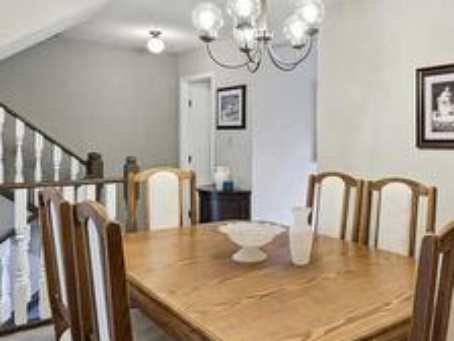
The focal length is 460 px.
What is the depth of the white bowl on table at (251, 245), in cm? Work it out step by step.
Edge pixels: (218, 228), (284, 228)
True span ≈ 26.7 cm
Apparent span = 284 - 218 = 66 px
Distance from the camera = focal length · true span / apparent span = 460 · 26.7 / 66 = 186.1 cm
